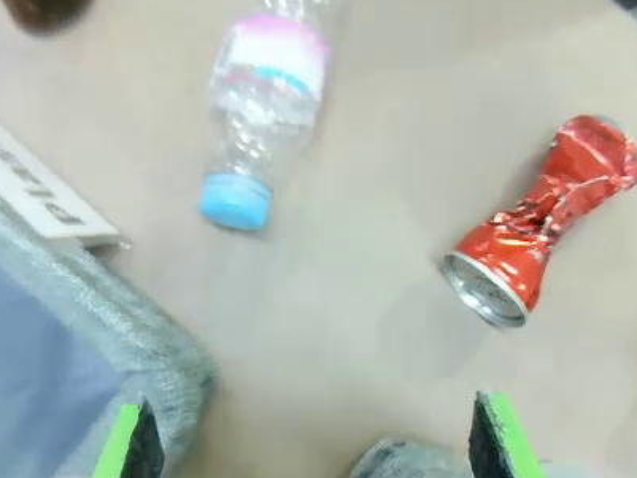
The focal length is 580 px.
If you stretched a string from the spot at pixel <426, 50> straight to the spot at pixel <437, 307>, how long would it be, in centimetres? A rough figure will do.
15 cm
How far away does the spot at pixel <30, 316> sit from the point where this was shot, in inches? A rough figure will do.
10 in
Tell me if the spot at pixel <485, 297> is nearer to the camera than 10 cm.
No
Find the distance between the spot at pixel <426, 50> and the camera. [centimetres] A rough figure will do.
33 cm
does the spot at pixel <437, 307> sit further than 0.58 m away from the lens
No
